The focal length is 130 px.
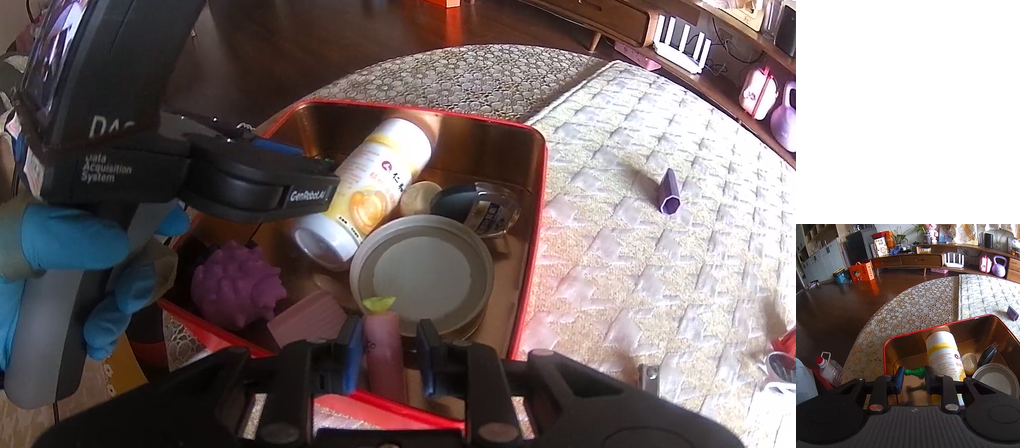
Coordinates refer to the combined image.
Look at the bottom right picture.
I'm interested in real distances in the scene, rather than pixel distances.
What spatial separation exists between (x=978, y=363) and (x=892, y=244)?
7.272 ft

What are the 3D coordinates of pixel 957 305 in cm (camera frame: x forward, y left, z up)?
(31.3, -12.6, 8.0)

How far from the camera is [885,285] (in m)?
1.689

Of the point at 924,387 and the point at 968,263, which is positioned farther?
the point at 968,263

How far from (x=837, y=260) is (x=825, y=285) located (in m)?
0.843

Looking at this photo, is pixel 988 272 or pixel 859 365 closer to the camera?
pixel 859 365

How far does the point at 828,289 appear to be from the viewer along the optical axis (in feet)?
7.447

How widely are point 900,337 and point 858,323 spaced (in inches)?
44.67

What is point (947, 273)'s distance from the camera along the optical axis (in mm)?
1662

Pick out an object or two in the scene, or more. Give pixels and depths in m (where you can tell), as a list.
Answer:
- plastic water jug (829, 369)
- dark-capped jar (915, 247): 1.422 m
- green chess pawn (914, 371)
- red tin box (933, 329): 0.178 m
- round metal lid (996, 379): 0.136 m

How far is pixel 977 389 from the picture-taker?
0.075 metres

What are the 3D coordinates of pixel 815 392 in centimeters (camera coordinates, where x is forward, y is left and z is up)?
(52.0, 50.8, -30.0)

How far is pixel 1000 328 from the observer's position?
0.543 feet

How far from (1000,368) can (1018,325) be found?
0.565ft

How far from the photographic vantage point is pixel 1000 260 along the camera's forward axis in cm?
104.4

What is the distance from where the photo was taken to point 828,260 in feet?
7.041

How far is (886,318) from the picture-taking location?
0.318 m

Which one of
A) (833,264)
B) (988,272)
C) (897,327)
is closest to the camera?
(897,327)
